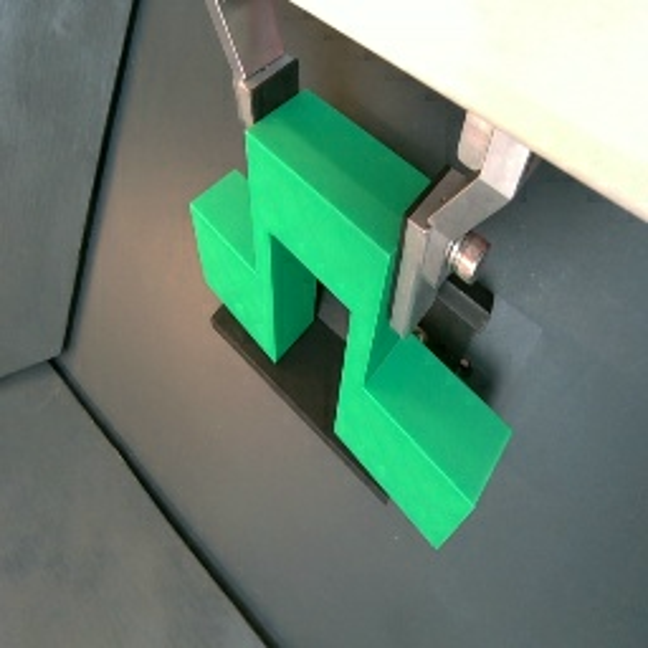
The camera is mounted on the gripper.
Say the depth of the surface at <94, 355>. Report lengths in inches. 12.9 in
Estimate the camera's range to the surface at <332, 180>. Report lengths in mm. 125 mm
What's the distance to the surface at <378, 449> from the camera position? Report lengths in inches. 6.4 in
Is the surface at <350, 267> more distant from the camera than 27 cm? No
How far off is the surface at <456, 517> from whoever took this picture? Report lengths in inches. 5.5 in
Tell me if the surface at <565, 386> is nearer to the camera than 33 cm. Yes
